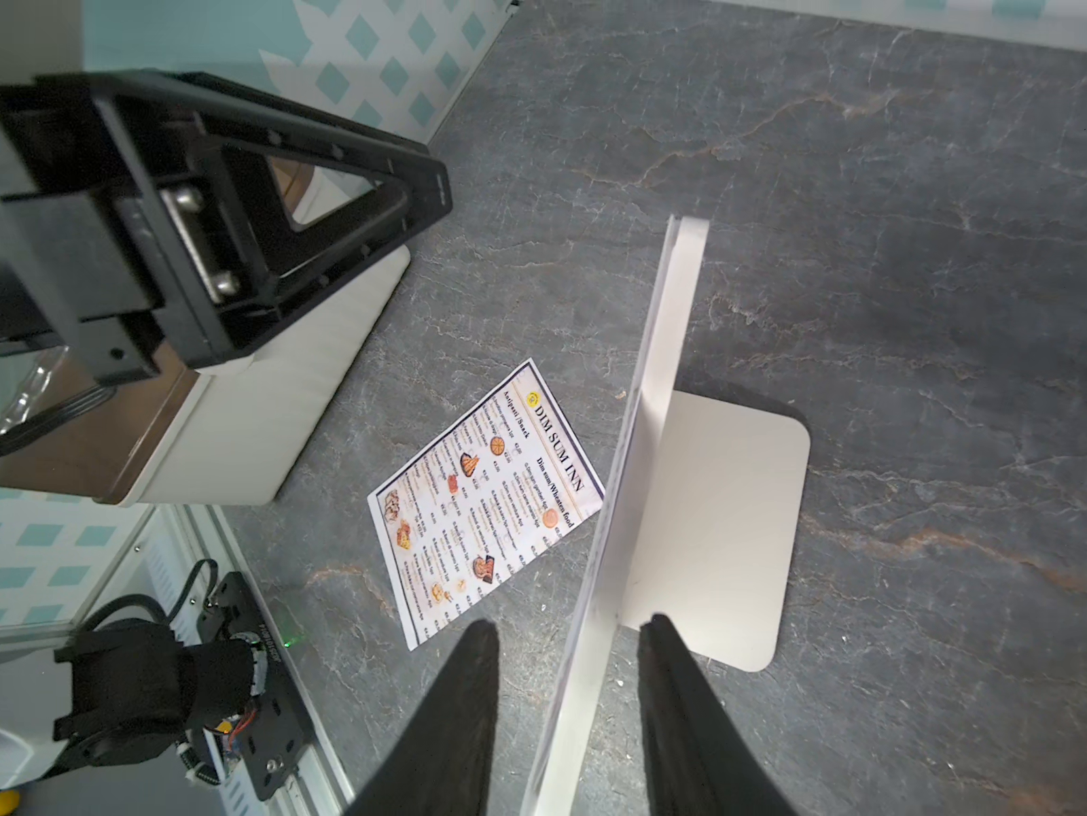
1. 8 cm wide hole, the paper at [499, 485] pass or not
Nope.
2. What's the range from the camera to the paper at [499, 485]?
Close to 38.8 cm.
